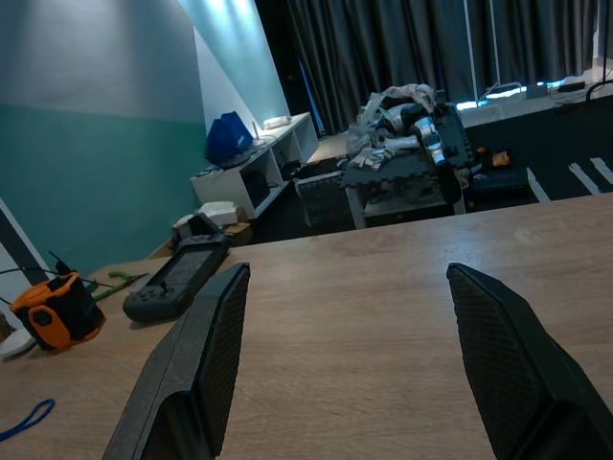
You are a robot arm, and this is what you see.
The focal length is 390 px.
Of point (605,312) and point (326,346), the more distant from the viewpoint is point (326,346).
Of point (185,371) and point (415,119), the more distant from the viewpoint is point (415,119).
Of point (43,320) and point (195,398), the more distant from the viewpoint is point (43,320).
